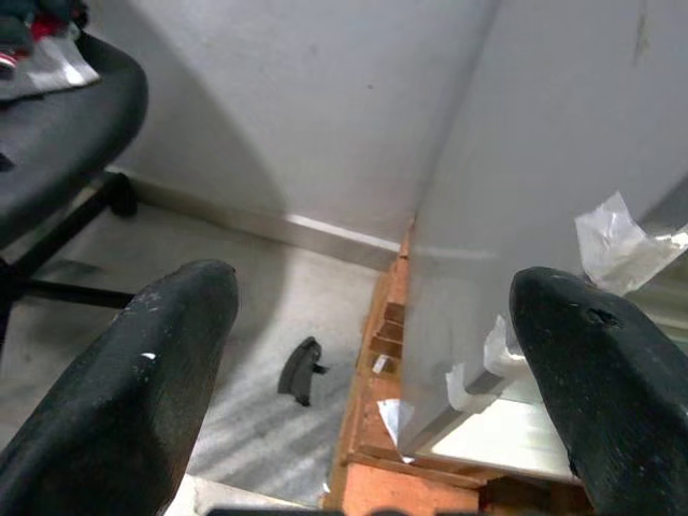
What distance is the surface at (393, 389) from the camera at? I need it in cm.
61.4 cm

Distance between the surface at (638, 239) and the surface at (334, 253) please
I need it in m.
0.776 m

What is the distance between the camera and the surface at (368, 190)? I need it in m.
0.809 m

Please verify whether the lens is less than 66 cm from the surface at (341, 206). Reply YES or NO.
NO

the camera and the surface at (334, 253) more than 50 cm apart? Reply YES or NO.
YES

